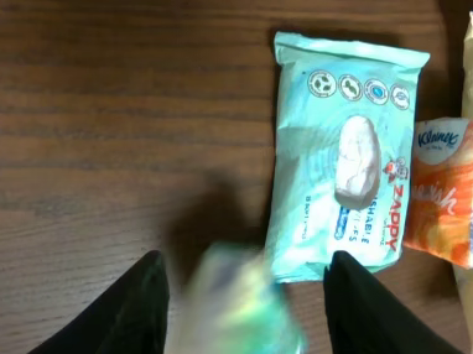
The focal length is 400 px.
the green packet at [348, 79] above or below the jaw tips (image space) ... Above.
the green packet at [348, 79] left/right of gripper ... Right.
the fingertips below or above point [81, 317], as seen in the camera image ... Above.
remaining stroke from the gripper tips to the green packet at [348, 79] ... 0.119 meters.
